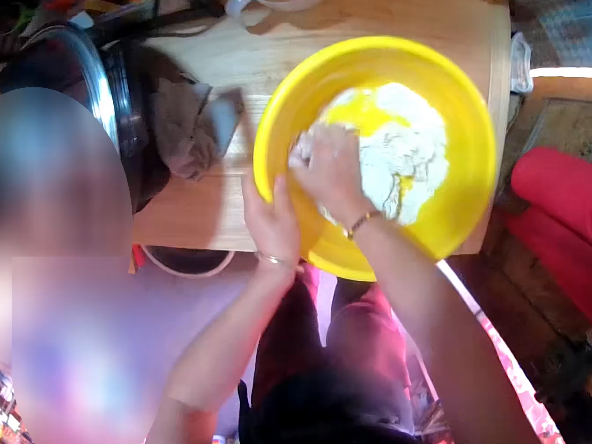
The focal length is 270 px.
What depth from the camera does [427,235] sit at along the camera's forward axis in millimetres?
367

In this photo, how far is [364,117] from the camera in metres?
0.373

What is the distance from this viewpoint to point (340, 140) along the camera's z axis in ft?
1.138

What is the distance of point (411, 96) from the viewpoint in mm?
354

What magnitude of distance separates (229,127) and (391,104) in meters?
0.246

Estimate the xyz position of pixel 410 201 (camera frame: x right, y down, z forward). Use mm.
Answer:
(182, -33, 408)

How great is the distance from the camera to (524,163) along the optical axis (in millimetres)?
335

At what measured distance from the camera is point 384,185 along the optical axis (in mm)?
369

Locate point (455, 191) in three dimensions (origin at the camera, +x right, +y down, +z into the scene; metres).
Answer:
(0.226, -0.044, 0.337)

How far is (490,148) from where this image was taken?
270 mm

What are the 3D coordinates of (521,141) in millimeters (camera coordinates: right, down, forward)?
(556, -207, 485)

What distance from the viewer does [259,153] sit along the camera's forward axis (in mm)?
298

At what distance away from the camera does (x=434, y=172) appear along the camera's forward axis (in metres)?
0.385

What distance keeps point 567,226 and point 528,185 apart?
110mm

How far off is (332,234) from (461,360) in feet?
0.753
